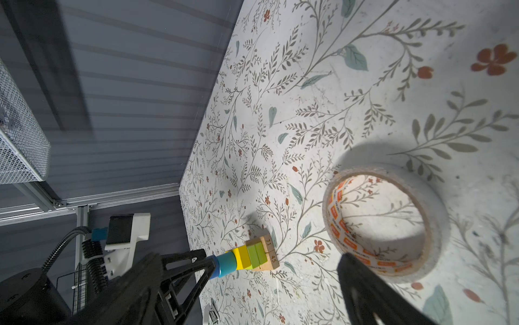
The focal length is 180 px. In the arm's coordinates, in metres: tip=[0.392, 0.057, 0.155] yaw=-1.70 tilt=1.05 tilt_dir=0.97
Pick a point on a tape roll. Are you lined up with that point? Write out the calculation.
Tape roll: pixel (386, 217)
Spot straight below the gripper: (375, 209)
Offset right in the picture ~ 0.010 m
Offset up in the picture ~ -0.004 m
Picture right, in the arm's axes = (cos(yaw), sin(yaw)) = (cos(-1.70), sin(-1.70)) = (-0.129, -0.992)
Picture up, in the arm's axes = (-sin(yaw), cos(yaw)) = (0.992, -0.129)
Move = offset right * picture right + offset up * picture up = 0.010 * (-0.129, -0.992) + (-0.004) * (0.992, -0.129) = (-0.005, -0.009) m
Goal = tip + move = (0.392, 0.057) + (-0.005, -0.009) = (0.387, 0.048) m
Distance to move = sqrt((-0.005)**2 + (-0.009)**2) = 0.010 m
Lined up (within 0.02 m)? 0.010 < 0.02, so yes
